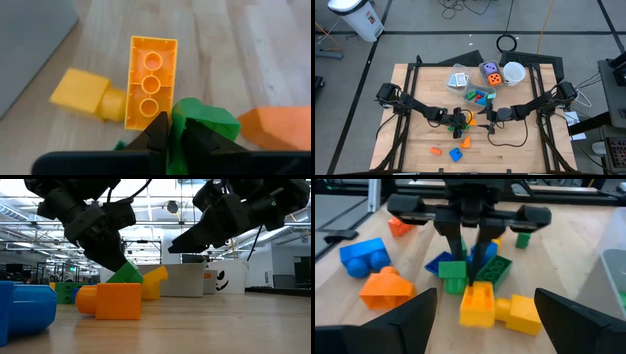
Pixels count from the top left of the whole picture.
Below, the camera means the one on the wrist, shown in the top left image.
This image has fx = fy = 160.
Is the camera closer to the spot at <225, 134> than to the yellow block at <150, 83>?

Yep.

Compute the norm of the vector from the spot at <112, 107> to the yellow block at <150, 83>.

That's roughly 4.1 cm.

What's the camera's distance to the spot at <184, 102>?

Looks like 10.4 cm.

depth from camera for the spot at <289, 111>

The spot at <289, 111> sits about 12.4 cm away.

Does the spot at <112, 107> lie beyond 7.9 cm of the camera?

Yep.

